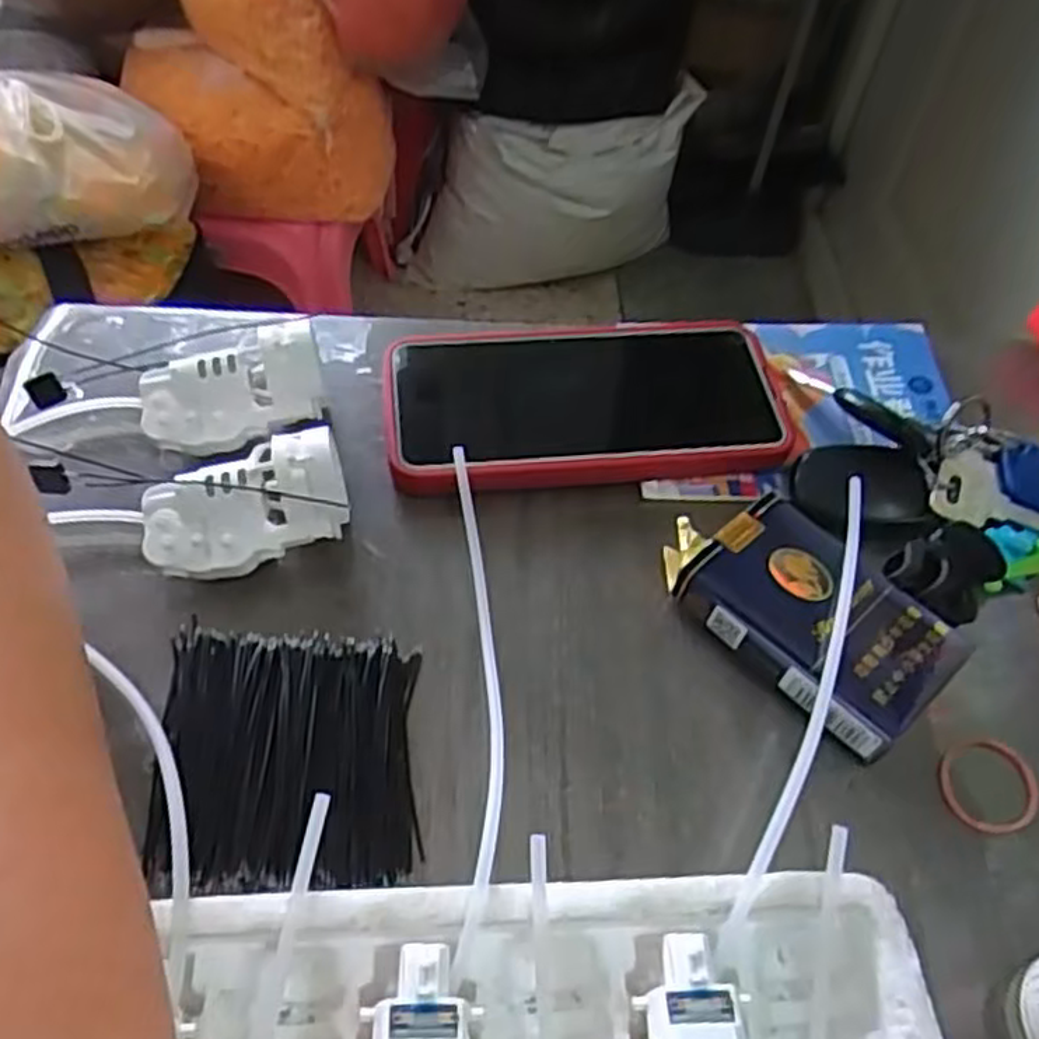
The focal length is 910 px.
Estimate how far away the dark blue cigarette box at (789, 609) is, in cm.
31.2
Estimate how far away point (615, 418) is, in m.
0.37
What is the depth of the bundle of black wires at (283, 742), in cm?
28.3
